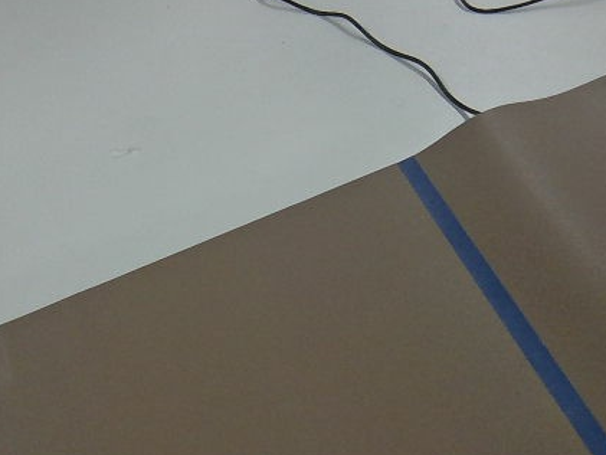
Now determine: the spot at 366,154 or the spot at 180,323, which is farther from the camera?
The spot at 366,154.
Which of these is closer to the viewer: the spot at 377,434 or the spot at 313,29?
The spot at 377,434.
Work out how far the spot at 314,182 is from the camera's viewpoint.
50.9 cm.
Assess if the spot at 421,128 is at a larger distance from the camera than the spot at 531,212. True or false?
True.
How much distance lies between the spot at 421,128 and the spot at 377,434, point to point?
29.8 cm.
